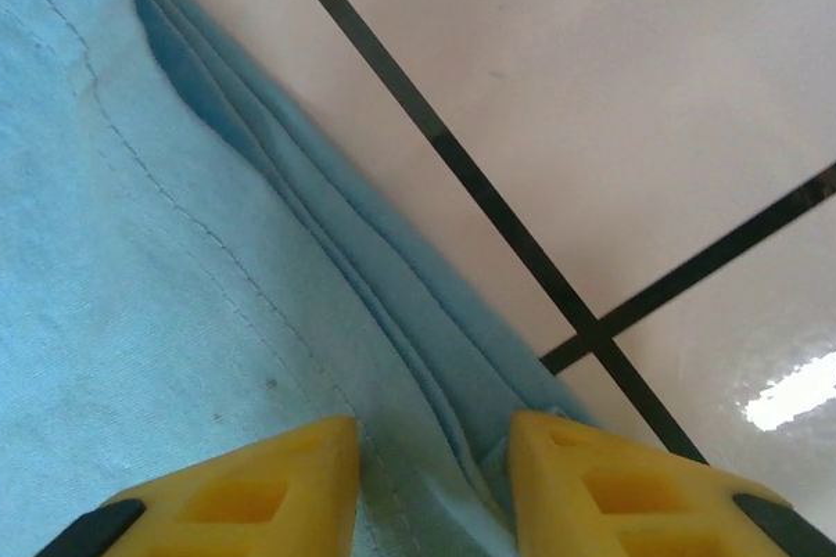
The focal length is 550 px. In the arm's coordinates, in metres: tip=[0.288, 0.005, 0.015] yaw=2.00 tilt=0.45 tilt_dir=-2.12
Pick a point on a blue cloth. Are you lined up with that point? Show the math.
Blue cloth: at (186, 250)
Where the gripper would land: (433, 443)
Gap right in the image ~ -0.045 m
Gap up in the image ~ 0.034 m
Image right, in the arm's axes = (cos(yaw), sin(yaw)) = (cos(2.00), sin(2.00)) = (-0.416, 0.909)
Image up, in the arm's axes = (-sin(yaw), cos(yaw)) = (-0.909, -0.416)
Move = gap right * image right + gap up * image up = -0.045 * (-0.416, 0.909) + 0.034 * (-0.909, -0.416) = (-0.012, -0.055) m
Target = tip + move = (0.288, 0.005) + (-0.012, -0.055) = (0.276, -0.050) m
Length of the move = sqrt((-0.012)**2 + (-0.055)**2) = 0.056 m
Lined up (within 0.02 m)? 0.056 >= 0.02, so no
